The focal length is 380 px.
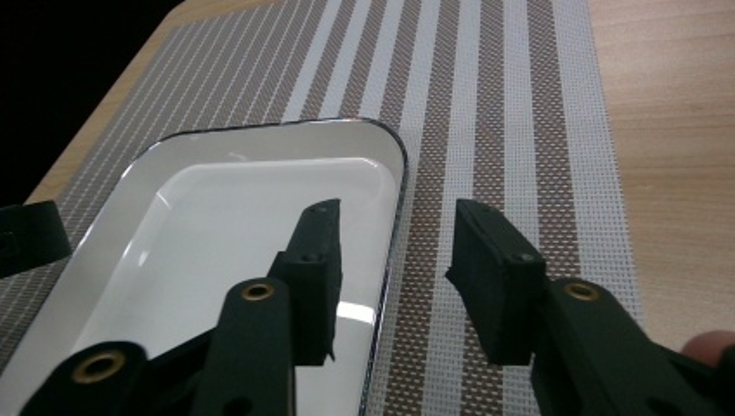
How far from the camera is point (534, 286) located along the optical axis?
6.9 centimetres

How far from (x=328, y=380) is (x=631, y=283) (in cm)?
9.8

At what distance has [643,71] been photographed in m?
0.147

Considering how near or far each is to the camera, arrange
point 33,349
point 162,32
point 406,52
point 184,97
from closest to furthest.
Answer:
point 33,349
point 406,52
point 184,97
point 162,32

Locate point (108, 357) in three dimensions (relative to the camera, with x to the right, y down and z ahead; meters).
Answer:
(-0.038, 0.022, 0.055)

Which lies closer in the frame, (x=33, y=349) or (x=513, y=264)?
(x=513, y=264)

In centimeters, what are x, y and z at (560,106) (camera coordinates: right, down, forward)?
(7.8, -4.1, 15.1)

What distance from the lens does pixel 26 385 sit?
148mm

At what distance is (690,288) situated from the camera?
10.5 cm

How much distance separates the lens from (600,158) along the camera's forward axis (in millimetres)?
134

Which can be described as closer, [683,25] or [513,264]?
[513,264]

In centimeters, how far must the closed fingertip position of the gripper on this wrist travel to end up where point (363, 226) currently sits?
3.9

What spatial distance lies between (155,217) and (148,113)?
99 mm

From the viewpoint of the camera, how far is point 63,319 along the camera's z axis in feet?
0.523

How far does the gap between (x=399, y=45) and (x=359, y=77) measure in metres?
0.028

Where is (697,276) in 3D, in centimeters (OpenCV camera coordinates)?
(9.4, 2.0, 10.6)

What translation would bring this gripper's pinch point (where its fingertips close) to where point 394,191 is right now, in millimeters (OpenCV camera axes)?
(2, -13, 42)

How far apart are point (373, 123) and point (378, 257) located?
0.053m

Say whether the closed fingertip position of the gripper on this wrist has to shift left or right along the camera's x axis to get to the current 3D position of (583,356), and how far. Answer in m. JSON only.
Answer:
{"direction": "right", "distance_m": 0.022}

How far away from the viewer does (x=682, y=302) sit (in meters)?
0.104

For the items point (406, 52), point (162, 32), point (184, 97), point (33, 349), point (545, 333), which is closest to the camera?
point (545, 333)

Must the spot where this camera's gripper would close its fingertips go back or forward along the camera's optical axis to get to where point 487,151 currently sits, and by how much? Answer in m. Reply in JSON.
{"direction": "forward", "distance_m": 0.038}

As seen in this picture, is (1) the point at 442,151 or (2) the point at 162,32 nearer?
(1) the point at 442,151

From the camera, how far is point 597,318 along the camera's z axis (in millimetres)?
60

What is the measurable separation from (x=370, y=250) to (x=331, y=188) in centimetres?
3.7

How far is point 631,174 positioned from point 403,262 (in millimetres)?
84

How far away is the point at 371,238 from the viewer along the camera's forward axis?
0.146m
